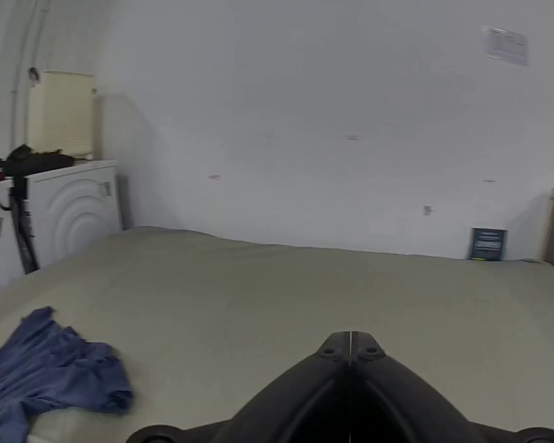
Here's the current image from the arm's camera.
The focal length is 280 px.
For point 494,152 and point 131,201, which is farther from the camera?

Point 131,201

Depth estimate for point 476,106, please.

Approx. 87.0 centimetres

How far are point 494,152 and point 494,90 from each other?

Approx. 27.4 centimetres

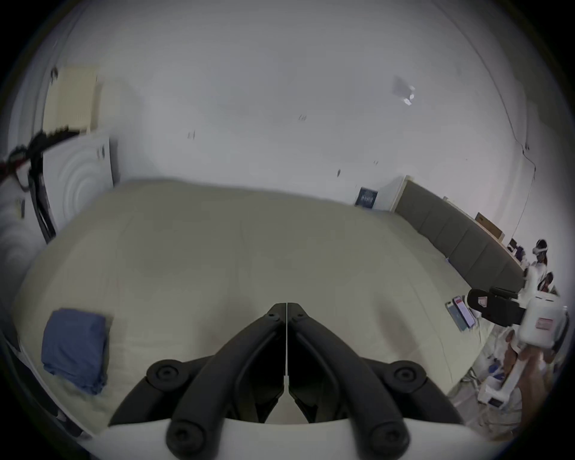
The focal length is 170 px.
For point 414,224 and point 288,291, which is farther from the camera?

Point 414,224

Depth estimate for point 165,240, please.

Approx. 49.2 centimetres

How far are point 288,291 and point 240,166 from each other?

Approx. 81.9 centimetres

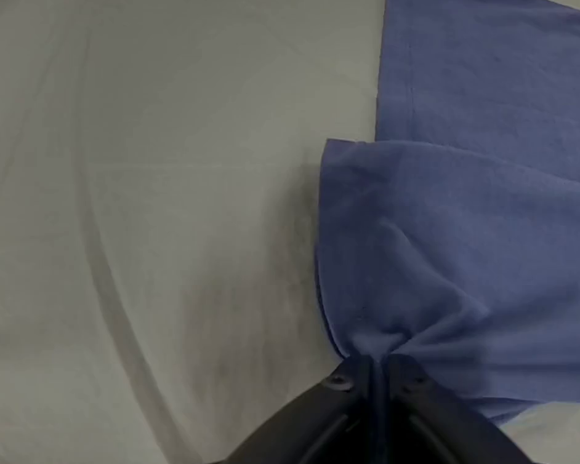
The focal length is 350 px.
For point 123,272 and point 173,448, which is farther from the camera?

Point 123,272

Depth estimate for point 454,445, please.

Approx. 5.8 centimetres

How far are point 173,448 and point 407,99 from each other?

Approx. 22.8 centimetres

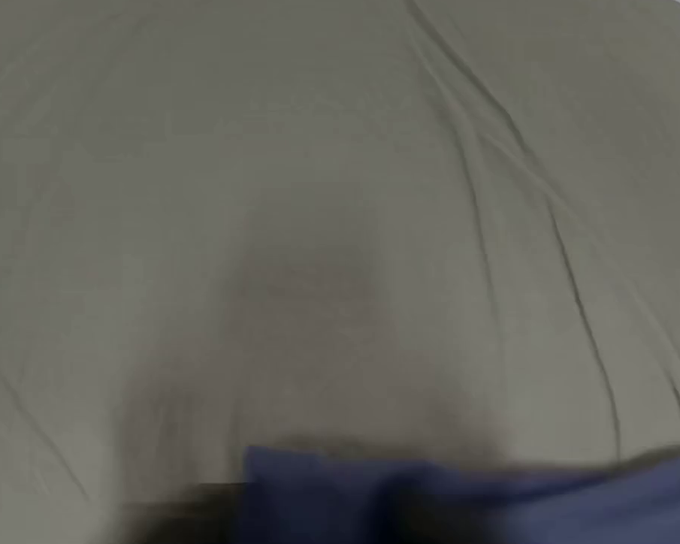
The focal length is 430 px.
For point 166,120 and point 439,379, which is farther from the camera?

Point 166,120

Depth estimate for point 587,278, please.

Approx. 14.6 centimetres

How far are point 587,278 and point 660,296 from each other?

Approx. 3.8 centimetres

